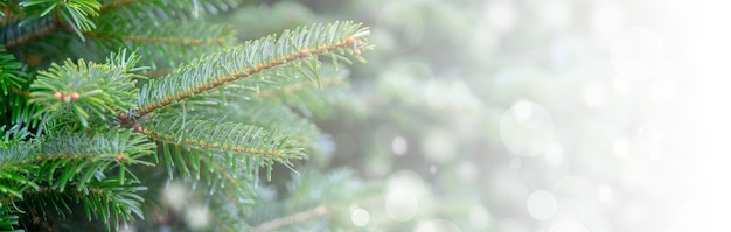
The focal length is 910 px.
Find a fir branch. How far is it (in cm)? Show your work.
Location: (249, 62)
Edges: (139, 99), (366, 29)
Size in pixels = √((366 - 139)² + (99 - 29)²) = 238 px
True size ≈ 17.0 cm
Depth = focal length · true size / size in pixels = 910 · 17.0 / 238 = 65.0 cm
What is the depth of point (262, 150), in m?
0.658
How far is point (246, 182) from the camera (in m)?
0.756
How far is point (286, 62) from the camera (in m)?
0.651
